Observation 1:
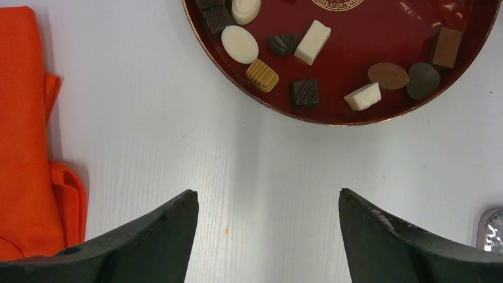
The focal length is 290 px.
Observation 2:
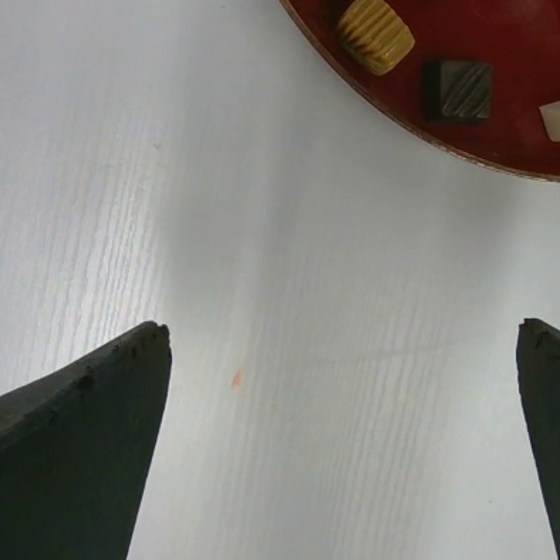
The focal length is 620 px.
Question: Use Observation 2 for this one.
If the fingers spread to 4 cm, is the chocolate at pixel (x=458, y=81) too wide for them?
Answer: no

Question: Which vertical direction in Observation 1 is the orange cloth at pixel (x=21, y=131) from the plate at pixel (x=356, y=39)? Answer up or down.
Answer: down

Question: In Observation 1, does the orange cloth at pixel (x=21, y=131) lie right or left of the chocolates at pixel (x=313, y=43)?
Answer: left

